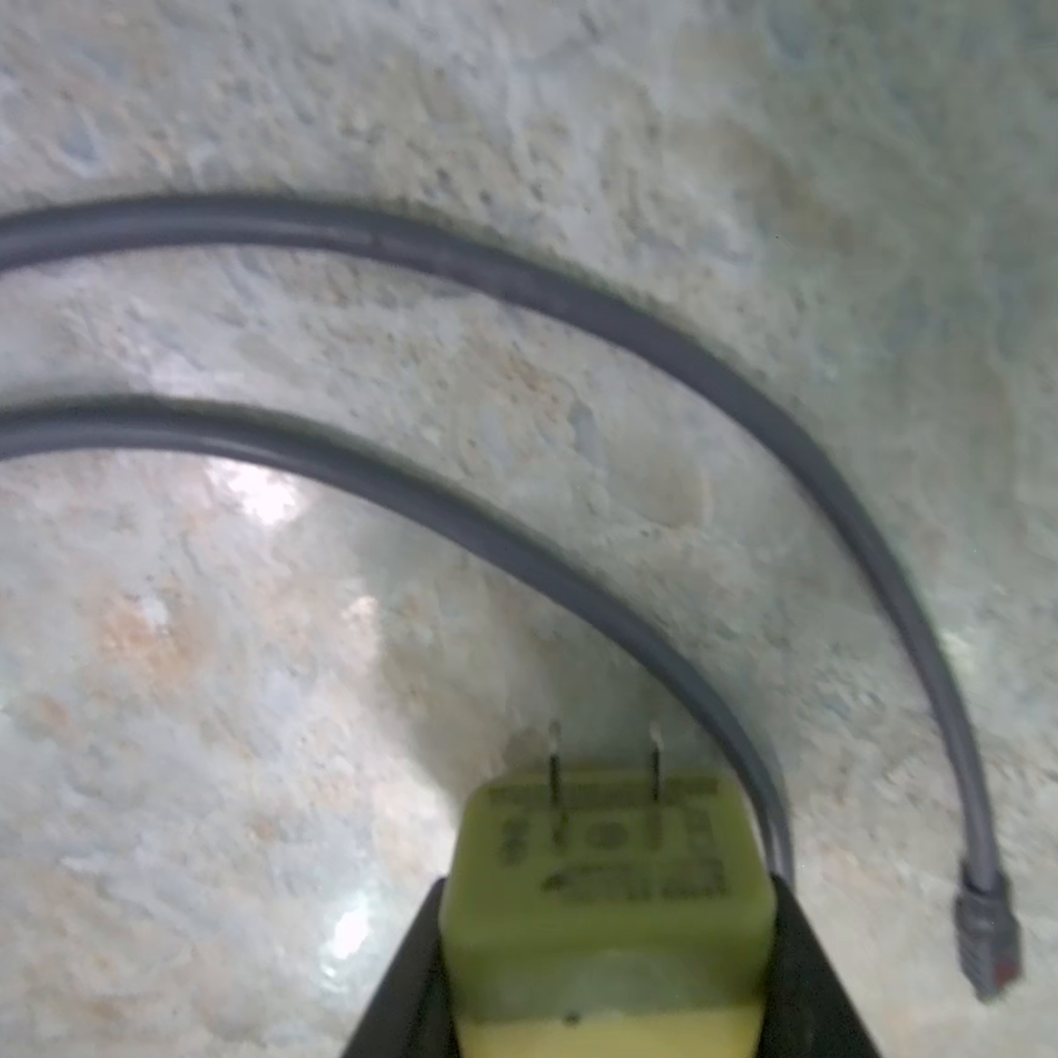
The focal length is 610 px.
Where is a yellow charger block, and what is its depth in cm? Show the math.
Position in the image: (612, 900)
Edges: (441, 928), (772, 928)
Size in the image = 772 - 441 = 331 px
Real size ≈ 4.0 cm
Distance = focal length * real size / size in the image = 610 * 4.0 / 331 = 7.4 cm
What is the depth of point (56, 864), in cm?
9.8
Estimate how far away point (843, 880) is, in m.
0.119
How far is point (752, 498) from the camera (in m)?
0.090
